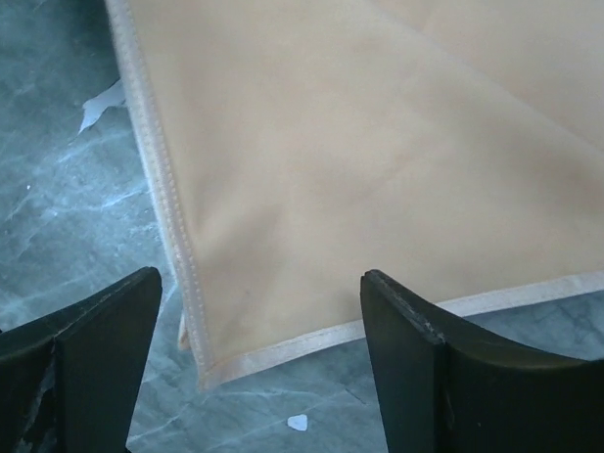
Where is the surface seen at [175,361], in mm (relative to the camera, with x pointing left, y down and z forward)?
(62, 66, 203)

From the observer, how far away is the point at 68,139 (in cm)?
19.2

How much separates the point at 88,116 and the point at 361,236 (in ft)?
0.452

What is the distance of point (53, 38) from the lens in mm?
187

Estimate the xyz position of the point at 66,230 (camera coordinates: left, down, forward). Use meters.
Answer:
(0.113, 0.002, 0.196)

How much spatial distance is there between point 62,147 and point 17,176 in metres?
0.027

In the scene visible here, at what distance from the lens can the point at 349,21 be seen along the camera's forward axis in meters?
0.186

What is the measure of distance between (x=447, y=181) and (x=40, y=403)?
173 millimetres

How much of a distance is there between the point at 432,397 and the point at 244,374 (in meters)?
0.136

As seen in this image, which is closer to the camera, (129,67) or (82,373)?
(82,373)

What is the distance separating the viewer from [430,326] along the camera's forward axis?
91 mm

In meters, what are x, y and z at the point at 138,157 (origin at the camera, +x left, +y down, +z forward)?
(0.076, -0.032, 0.193)

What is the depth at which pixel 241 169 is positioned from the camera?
19.1 cm

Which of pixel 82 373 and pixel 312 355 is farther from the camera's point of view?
pixel 312 355

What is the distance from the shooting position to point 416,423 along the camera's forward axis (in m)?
0.094

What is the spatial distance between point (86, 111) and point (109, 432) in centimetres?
14.6

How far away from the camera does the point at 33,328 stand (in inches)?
3.55

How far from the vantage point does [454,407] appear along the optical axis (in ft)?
0.245

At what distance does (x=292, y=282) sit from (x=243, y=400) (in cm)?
6.4

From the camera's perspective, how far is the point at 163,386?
0.205m

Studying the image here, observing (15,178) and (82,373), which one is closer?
(82,373)
